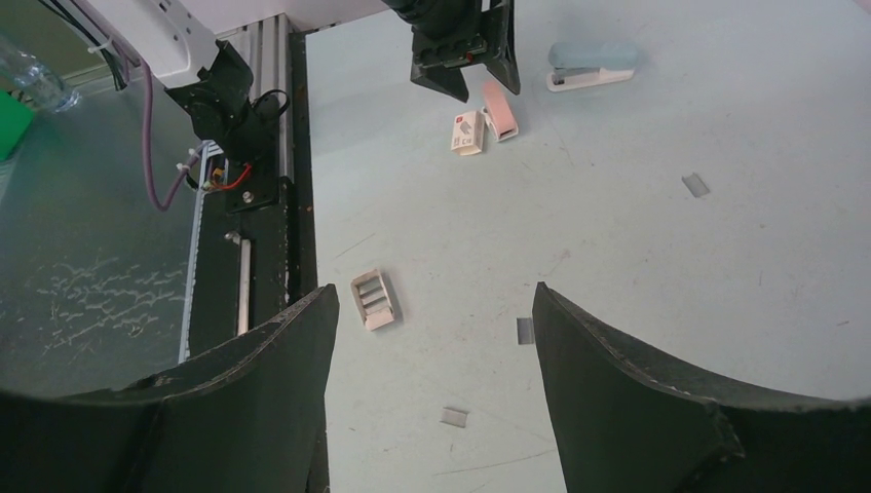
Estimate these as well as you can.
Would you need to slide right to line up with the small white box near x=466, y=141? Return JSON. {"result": true}
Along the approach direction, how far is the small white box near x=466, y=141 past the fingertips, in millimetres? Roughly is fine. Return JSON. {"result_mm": 345}
